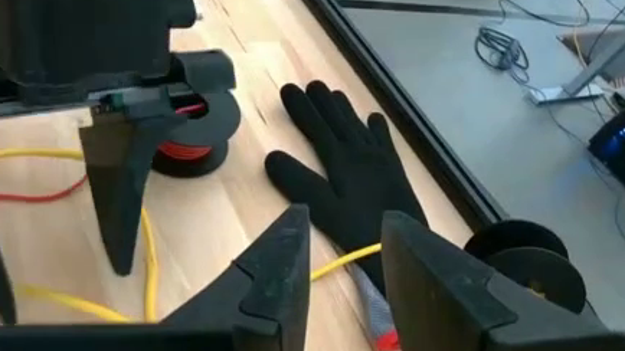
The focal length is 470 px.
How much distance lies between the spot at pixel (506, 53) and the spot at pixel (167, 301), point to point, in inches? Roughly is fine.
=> around 102 in
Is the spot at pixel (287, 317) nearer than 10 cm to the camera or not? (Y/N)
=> Y
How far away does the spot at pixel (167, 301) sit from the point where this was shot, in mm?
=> around 250 mm
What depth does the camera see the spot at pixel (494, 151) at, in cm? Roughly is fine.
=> around 189 cm
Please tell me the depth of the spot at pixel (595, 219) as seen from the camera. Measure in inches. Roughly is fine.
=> around 74 in
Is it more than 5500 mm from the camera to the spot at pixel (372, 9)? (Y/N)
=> N
